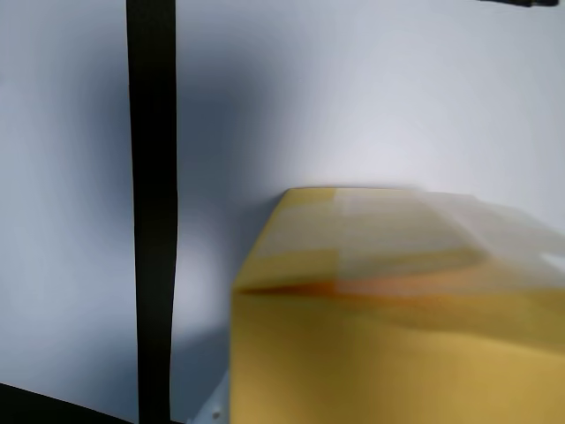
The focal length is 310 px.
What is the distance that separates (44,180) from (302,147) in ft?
0.268

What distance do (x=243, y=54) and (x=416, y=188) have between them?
7.2 cm

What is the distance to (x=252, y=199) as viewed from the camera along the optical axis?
10.6 centimetres

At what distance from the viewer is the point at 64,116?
0.086 metres

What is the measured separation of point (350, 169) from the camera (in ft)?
0.332

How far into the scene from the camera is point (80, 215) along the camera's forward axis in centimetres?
10.6

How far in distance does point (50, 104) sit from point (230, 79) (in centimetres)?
5.0

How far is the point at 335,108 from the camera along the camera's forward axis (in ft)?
0.293

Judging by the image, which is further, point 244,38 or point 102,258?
point 102,258

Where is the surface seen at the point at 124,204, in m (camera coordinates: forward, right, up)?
(0.104, -0.045, 0.009)

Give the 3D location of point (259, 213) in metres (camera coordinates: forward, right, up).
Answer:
(0.110, 0.000, 0.007)

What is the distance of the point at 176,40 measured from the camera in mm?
77

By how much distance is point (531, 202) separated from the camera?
0.373 feet

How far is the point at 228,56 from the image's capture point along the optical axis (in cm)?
8.0

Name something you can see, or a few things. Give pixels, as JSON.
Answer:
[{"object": "yellow box", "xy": [397, 336]}]
